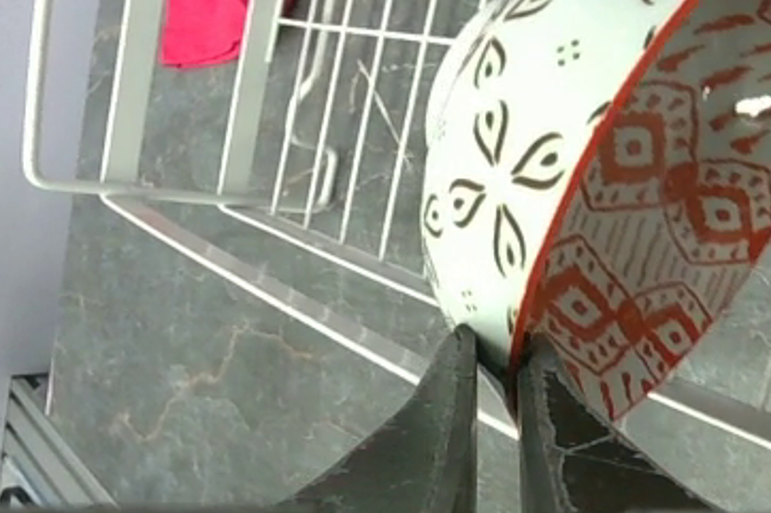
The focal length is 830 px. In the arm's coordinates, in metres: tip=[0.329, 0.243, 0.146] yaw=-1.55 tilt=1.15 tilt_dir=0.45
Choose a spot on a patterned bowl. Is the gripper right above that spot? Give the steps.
Patterned bowl: pixel (720, 94)
Spot straight below the gripper: (686, 355)
Offset right in the picture ≈ 0.010 m
Offset up in the picture ≈ 0.061 m
Picture right, in the arm's axes = (cos(yaw), sin(yaw)) = (cos(-1.55), sin(-1.55)) = (0.021, -1.000)
Picture up, in the arm's axes = (-sin(yaw), cos(yaw)) = (1.000, 0.021)
Move = offset right * picture right + offset up * picture up = 0.010 * (0.021, -1.000) + 0.061 * (1.000, 0.021) = (0.061, -0.009) m
Goal = tip + move = (0.329, 0.243) + (0.061, -0.009) = (0.390, 0.234) m
Distance to move = sqrt(0.061^2 + (-0.009)^2) = 0.062 m
Lined up (within 0.02 m)? 0.062 >= 0.02, so no
